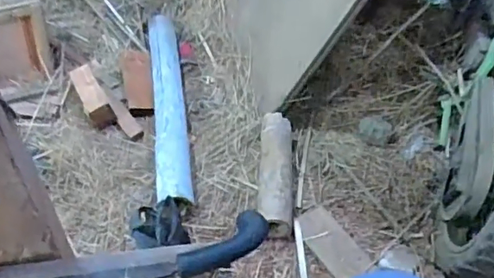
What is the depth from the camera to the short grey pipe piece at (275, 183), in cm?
121.5
